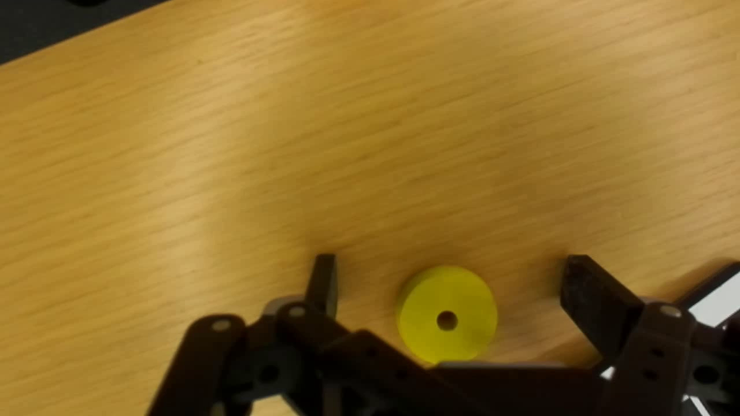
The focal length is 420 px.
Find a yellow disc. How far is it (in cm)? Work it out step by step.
Position in the image: (448, 301)
Edges: (396, 319), (496, 308)
Apparent size = √((496 − 396)² + (319 − 308)²) = 101 px
True size ≈ 3.6 cm
Distance = focal length × true size ÷ apparent size = 420 × 3.6 ÷ 101 = 15.0 cm
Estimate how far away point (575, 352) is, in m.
0.166
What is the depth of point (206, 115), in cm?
15.1
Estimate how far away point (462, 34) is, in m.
0.148
